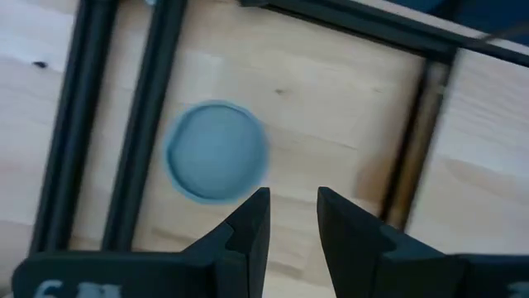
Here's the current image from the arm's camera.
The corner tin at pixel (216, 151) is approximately sixty-five millimetres in width.
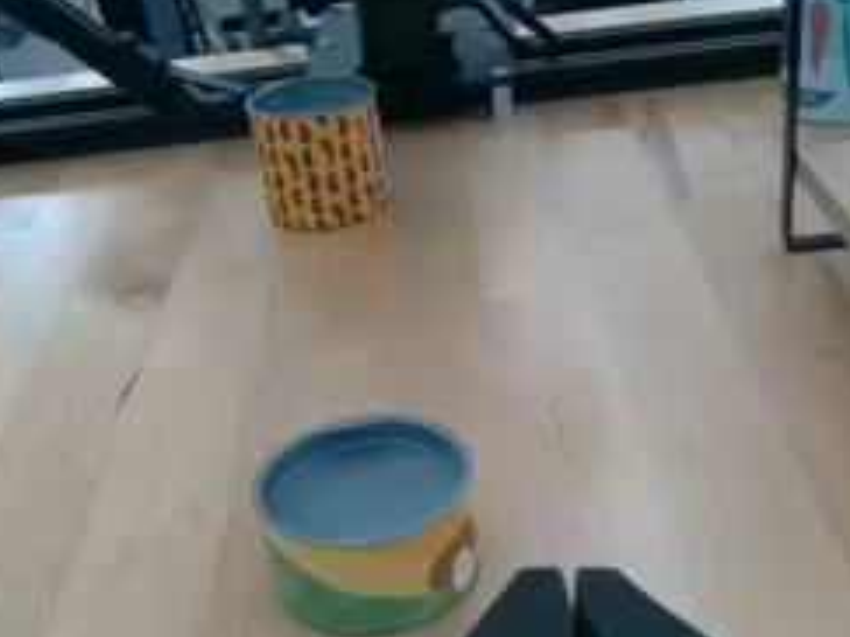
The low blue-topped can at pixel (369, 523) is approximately fifty-nine millimetres in width.
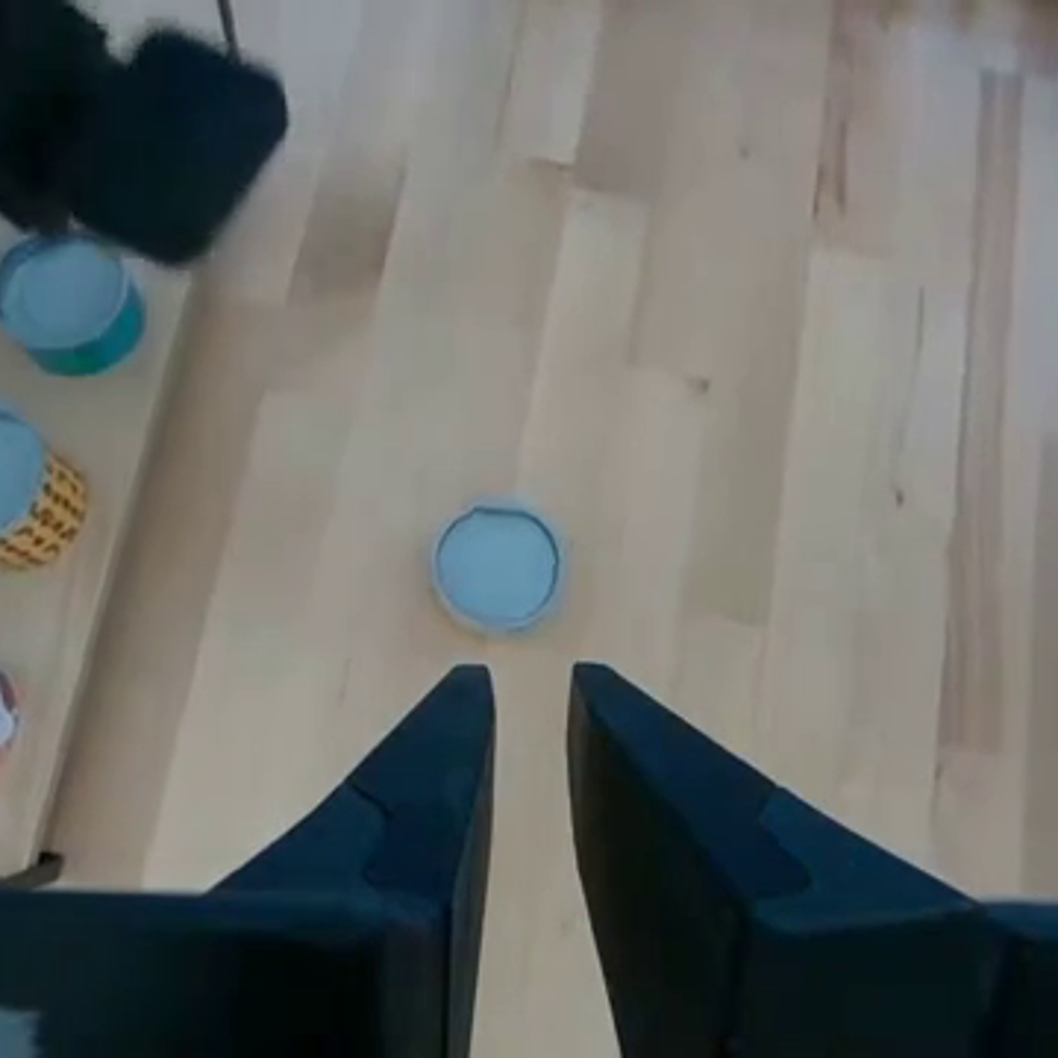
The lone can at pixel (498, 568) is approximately sixty-four millimetres in width.
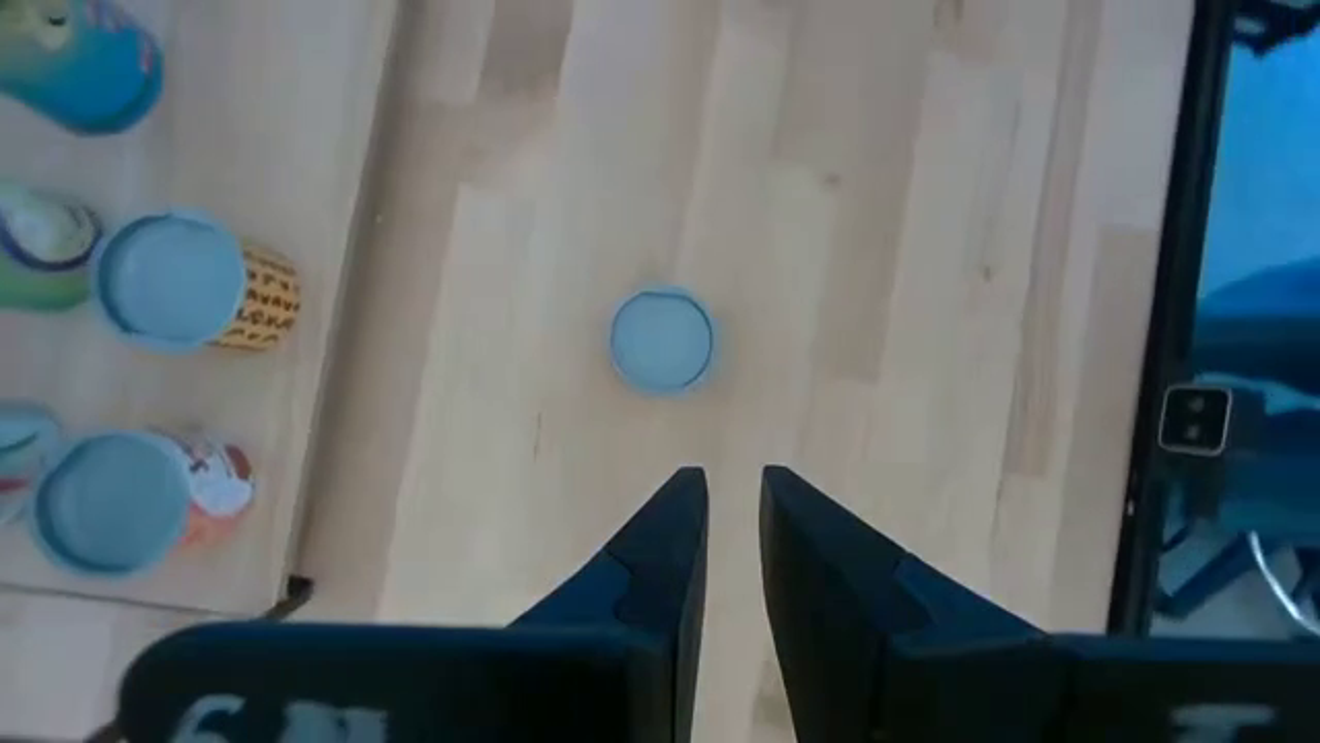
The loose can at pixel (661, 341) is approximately sixty-two millimetres in width.
